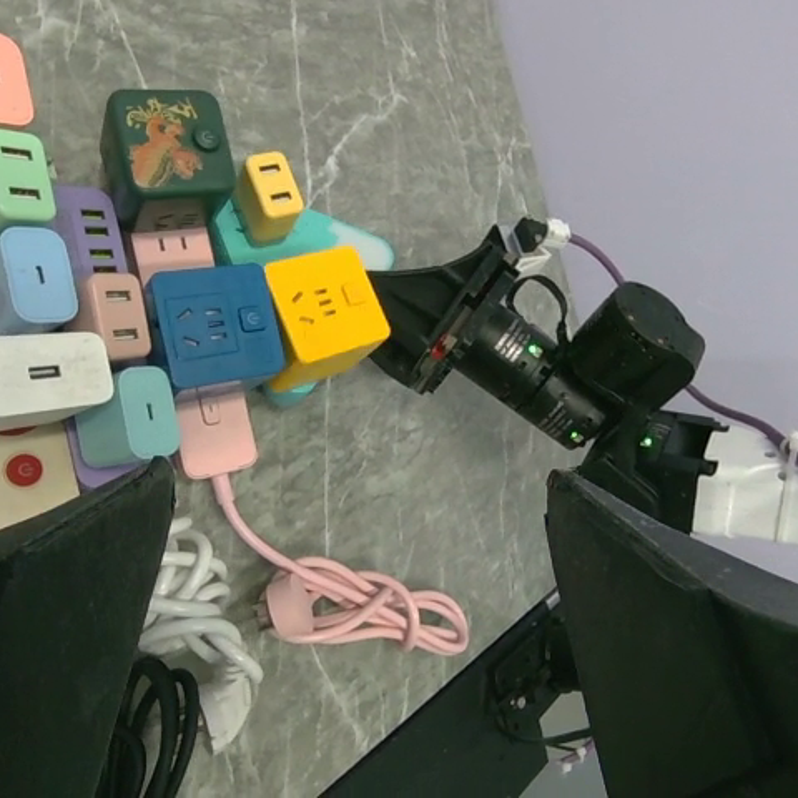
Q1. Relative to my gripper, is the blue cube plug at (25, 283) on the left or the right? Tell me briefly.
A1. Left, judging by the image.

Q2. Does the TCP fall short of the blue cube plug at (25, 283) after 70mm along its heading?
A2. Yes.

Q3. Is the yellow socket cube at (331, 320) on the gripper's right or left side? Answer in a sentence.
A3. I'm going with left.

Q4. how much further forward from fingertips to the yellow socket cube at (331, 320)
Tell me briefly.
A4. Something like 189mm.

